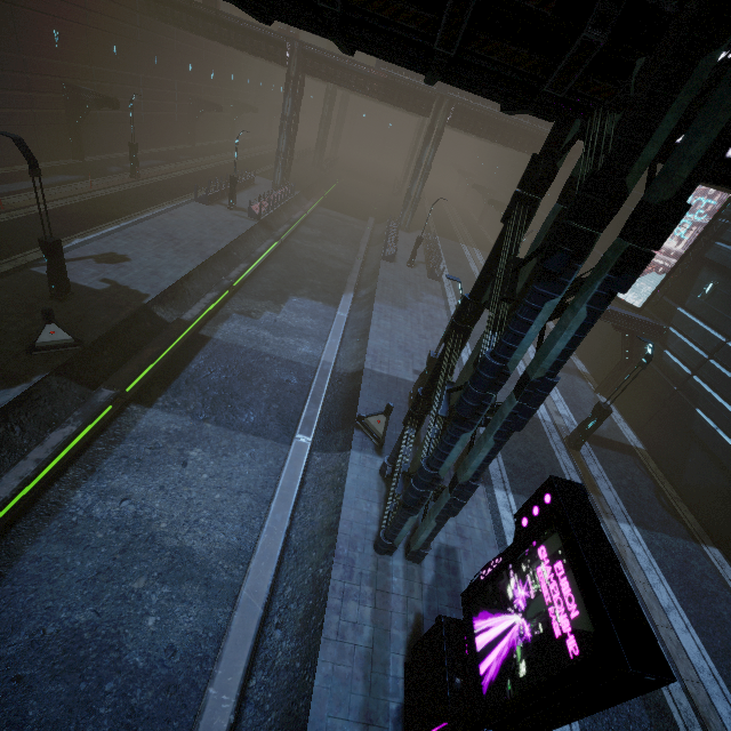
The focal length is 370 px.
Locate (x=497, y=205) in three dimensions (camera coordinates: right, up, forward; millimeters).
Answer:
(15701, 19099, 43500)

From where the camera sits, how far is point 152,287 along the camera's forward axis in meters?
17.2

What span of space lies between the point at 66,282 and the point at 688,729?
77.2 ft

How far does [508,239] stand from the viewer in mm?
7613

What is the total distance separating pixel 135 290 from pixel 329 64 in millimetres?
28049

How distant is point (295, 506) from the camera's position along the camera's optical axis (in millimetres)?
11422

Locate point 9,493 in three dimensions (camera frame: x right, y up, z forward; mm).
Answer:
(-8700, -3142, 8938)

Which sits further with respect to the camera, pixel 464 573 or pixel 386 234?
pixel 386 234

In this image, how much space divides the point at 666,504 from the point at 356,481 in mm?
13511

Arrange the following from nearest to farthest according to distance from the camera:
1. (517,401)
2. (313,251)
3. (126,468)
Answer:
1. (517,401)
2. (126,468)
3. (313,251)

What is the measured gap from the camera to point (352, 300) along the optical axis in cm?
2419

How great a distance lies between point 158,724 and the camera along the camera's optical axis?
23.5 feet

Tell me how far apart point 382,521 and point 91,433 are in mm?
9381

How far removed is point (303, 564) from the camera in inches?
395

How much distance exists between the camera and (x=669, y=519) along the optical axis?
1461 centimetres

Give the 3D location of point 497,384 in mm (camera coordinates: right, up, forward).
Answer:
(2362, -337, 6543)

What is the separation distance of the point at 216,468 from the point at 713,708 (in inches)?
588

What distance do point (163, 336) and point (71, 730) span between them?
11943mm

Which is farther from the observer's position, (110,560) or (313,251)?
(313,251)

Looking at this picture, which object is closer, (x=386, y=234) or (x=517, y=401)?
(x=517, y=401)

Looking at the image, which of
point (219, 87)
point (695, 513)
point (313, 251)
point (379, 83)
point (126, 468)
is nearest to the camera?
point (126, 468)

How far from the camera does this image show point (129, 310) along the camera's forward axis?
15328mm

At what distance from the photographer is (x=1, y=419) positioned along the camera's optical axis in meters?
10.3
